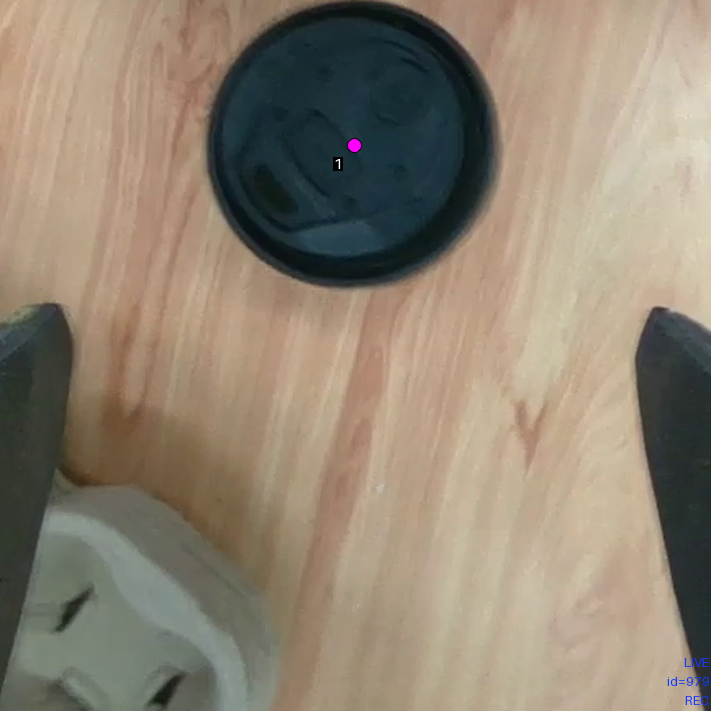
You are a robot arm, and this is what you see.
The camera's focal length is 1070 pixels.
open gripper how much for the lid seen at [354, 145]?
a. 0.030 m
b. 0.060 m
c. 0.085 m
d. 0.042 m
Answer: c
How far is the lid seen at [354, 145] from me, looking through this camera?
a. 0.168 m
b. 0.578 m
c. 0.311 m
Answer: c
